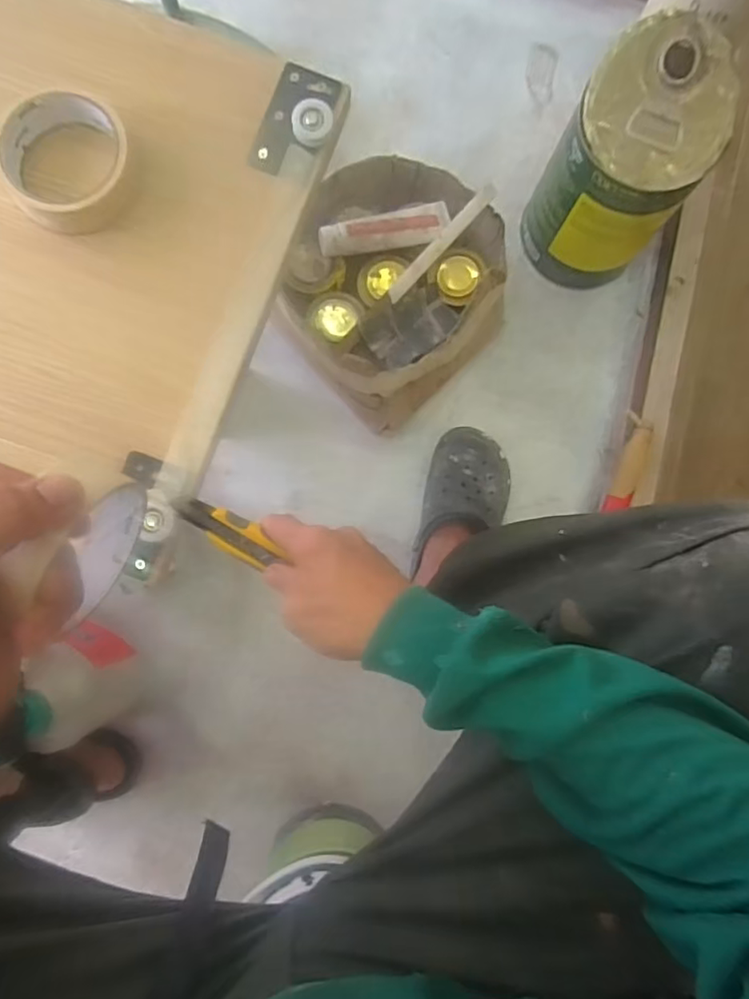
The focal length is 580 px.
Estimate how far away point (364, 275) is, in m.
0.689
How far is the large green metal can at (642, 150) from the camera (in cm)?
69.3
